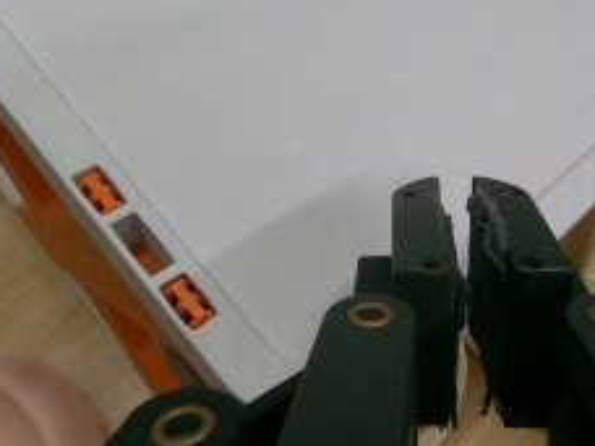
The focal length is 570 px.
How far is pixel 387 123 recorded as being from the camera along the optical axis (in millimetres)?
124

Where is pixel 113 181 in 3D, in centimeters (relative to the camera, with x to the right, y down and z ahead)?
(-3.2, -0.7, 10.8)

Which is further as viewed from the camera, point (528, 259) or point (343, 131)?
point (343, 131)

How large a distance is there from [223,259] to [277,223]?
1.2 cm

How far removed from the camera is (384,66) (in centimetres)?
13.2

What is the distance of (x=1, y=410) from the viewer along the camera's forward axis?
250mm

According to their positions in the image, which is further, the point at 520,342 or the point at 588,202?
the point at 588,202

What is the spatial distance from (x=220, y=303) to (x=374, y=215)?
30mm

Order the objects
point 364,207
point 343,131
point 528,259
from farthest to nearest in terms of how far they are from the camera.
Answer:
point 343,131
point 364,207
point 528,259

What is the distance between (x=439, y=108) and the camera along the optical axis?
0.418 feet

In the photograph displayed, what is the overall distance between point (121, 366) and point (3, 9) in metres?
0.17

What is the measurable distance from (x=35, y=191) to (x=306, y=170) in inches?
3.67

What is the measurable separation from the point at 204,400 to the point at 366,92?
83 mm

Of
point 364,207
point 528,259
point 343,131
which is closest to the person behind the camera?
point 528,259

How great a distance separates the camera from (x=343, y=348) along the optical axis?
66 mm

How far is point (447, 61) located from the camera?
0.14 meters

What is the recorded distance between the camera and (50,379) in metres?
0.23

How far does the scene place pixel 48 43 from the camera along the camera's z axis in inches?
4.88

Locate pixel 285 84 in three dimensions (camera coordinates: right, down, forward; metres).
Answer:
(-0.002, -0.030, 0.126)

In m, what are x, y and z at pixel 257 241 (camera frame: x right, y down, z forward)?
(-0.007, 0.003, 0.107)

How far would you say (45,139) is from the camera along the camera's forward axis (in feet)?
0.36

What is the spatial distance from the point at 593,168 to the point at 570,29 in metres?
0.05
